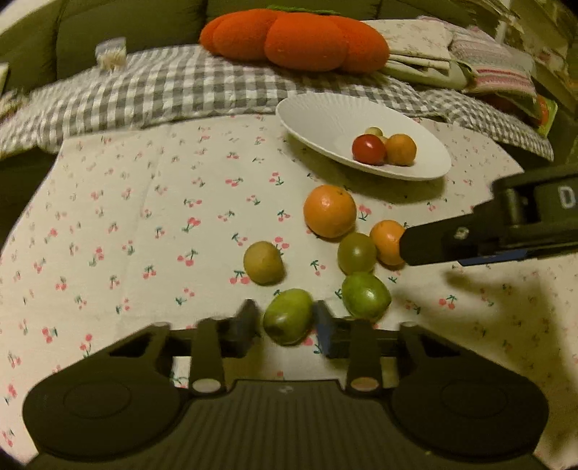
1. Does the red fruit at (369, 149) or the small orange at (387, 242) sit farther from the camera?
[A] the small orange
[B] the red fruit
B
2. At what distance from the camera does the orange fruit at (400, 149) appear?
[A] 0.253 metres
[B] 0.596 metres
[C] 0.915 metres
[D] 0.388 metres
A
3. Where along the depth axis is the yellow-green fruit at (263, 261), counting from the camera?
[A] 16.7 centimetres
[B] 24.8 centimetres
A
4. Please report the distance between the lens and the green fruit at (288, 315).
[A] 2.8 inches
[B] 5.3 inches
B
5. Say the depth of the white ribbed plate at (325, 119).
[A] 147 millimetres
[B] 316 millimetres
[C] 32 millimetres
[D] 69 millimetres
B
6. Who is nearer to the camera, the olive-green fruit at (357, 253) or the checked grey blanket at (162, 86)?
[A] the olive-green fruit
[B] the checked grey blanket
A
